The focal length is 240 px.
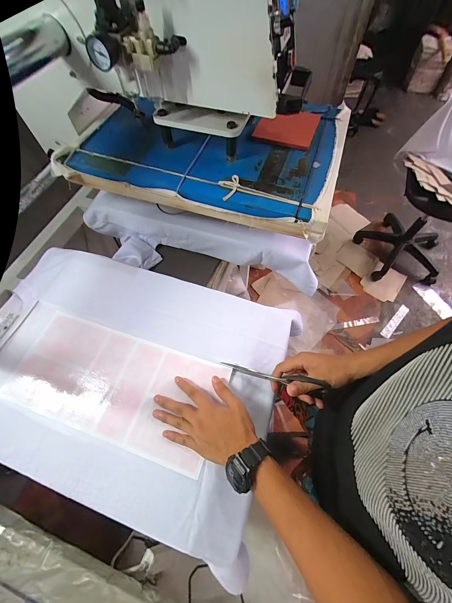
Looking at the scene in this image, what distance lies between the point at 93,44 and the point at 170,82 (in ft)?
0.407

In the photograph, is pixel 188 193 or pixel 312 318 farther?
pixel 312 318

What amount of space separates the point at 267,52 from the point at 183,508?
68.9 centimetres

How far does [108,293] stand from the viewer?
52.7 centimetres

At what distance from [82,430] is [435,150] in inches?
70.34

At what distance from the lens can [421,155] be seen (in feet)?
4.097

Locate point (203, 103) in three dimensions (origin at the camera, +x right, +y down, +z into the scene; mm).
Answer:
(-43, -372, 462)

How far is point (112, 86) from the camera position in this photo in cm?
51.2

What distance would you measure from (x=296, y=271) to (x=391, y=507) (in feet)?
1.517

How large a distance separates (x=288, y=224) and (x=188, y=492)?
0.483 meters

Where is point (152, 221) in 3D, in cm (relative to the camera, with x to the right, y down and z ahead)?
(-19.2, -20.8, 64.0)

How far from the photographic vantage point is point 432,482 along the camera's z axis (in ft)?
0.689

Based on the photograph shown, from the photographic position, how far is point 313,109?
0.617m

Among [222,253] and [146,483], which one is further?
[222,253]

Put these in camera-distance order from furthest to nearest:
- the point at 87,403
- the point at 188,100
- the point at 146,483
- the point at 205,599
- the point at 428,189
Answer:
the point at 428,189, the point at 205,599, the point at 188,100, the point at 87,403, the point at 146,483

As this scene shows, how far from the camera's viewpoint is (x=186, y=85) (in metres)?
0.446

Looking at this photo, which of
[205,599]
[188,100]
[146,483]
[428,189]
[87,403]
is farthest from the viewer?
[428,189]

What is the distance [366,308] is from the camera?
57.48 inches

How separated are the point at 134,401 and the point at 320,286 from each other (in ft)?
4.439

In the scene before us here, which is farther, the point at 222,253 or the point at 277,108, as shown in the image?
the point at 222,253

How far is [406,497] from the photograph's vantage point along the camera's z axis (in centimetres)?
22.5

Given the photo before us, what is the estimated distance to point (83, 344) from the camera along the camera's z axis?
0.476 meters

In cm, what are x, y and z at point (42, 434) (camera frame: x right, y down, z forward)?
(-30.5, 22.1, 40.7)
